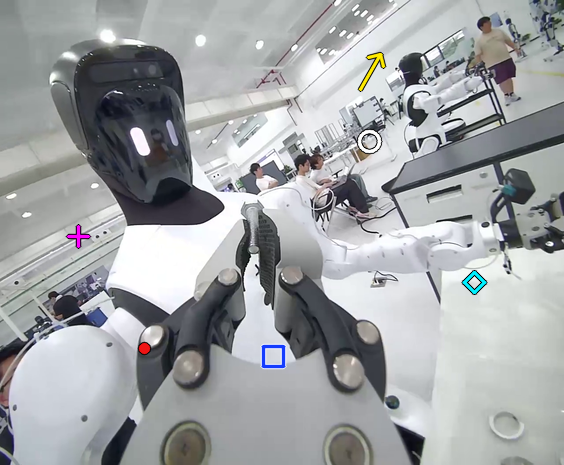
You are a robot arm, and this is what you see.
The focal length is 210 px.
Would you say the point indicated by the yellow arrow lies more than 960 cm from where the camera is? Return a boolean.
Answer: False
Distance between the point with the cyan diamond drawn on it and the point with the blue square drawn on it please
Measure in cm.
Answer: 56.9 cm.
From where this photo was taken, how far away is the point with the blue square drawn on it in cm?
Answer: 30.0 cm.
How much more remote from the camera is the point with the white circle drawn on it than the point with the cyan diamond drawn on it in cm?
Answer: 409.1 cm.
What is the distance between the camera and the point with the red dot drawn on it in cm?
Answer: 6.5 cm.
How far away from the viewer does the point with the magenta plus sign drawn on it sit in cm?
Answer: 466.9 cm.
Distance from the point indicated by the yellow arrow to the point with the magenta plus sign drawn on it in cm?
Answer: 833.2 cm.
